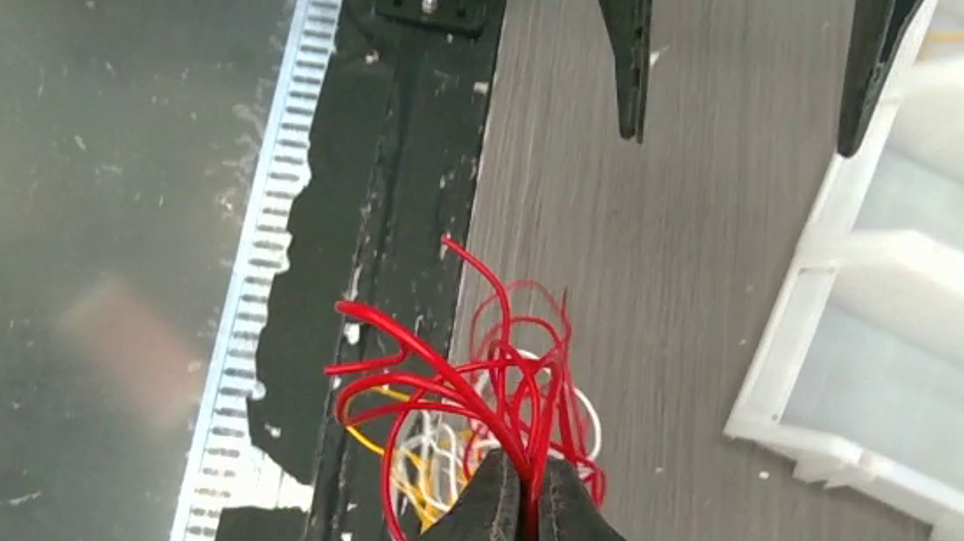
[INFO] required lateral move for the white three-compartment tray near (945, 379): right
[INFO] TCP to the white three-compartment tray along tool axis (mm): 216
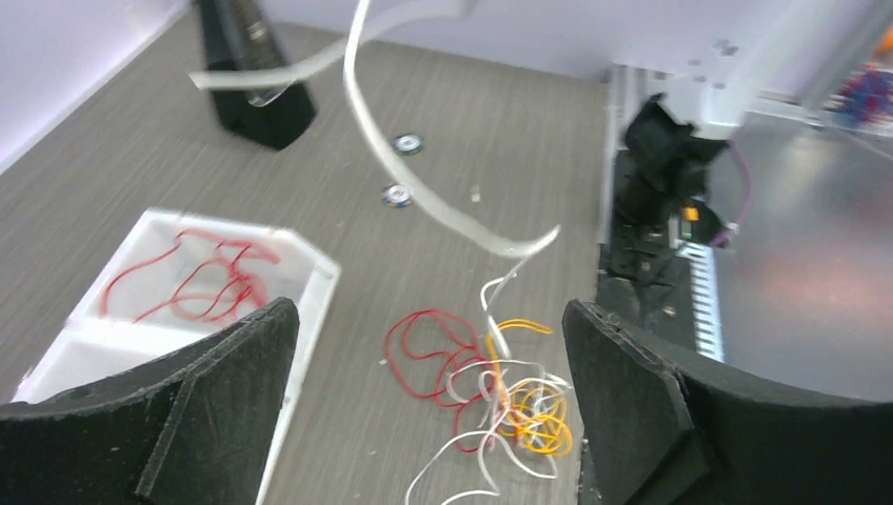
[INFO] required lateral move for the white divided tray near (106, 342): left
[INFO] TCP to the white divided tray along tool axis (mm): 90
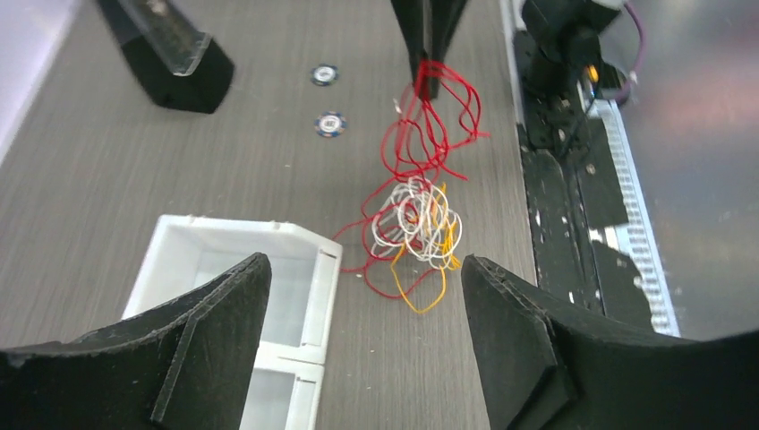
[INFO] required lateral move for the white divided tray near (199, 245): left
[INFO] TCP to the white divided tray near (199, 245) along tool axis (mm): 170
